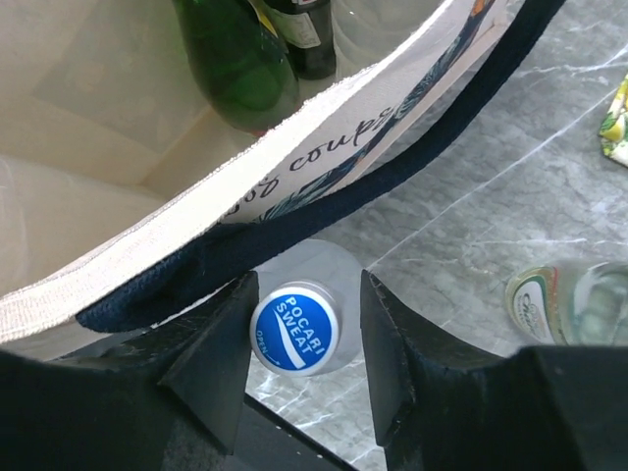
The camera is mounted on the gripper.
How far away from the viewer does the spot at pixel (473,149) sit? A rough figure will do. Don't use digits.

Thirty-three centimetres.

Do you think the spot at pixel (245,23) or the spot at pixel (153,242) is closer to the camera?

The spot at pixel (153,242).

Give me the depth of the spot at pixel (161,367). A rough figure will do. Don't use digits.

Six centimetres.

